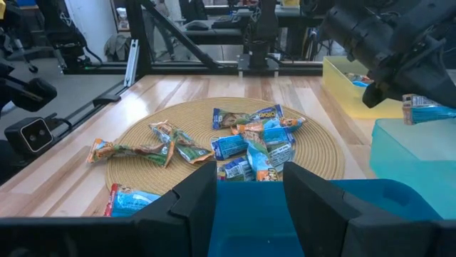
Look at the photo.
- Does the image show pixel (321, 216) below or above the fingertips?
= below
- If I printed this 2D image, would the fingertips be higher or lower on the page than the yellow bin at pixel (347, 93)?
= lower
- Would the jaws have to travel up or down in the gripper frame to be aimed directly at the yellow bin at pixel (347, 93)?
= down
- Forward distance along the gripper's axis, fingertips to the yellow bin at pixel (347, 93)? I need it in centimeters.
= 37.6
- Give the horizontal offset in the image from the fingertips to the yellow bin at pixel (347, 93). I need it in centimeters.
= 23.4 right
